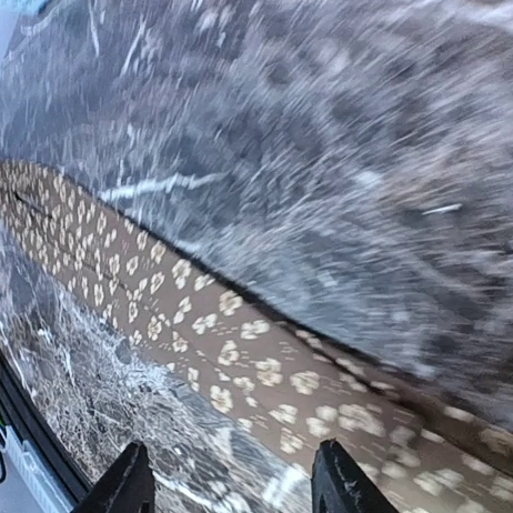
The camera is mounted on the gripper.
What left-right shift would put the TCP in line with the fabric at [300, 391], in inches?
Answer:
The left/right gap between the gripper fingers and the fabric at [300, 391] measures 1.1 inches to the right.
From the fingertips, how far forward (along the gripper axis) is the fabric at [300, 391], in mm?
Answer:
Depth-wise, along the approach, the fabric at [300, 391] lies in front of the fingers by 47 millimeters.
